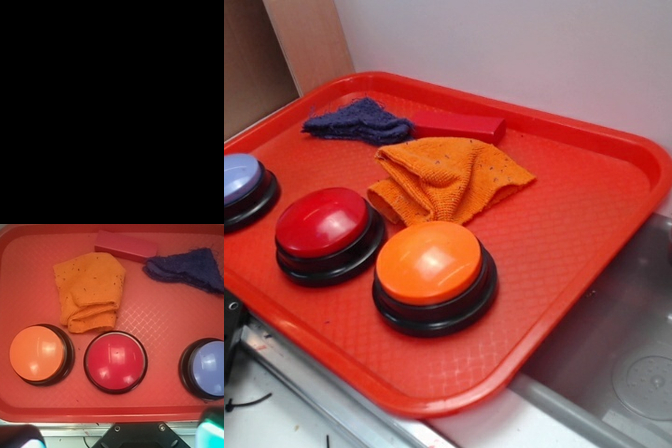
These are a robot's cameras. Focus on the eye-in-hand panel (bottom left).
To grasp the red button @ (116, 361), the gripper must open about 8cm.
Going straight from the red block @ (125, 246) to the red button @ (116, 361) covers 17cm.
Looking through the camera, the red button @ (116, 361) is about 27cm away.
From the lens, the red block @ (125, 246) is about 30cm away.
